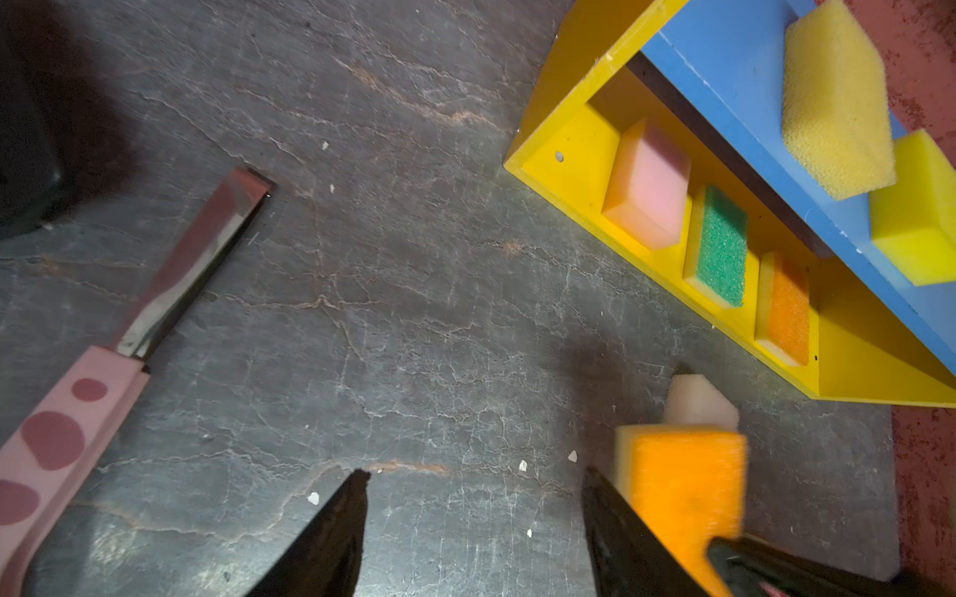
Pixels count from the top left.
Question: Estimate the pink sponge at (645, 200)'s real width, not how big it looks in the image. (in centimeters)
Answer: 7.7 centimeters

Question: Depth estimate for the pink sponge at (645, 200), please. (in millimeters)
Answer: 304 millimeters

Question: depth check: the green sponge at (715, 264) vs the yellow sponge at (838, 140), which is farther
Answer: the green sponge

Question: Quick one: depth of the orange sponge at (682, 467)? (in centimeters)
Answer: 18.4 centimeters

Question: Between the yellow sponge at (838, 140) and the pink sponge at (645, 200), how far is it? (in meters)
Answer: 0.122 meters

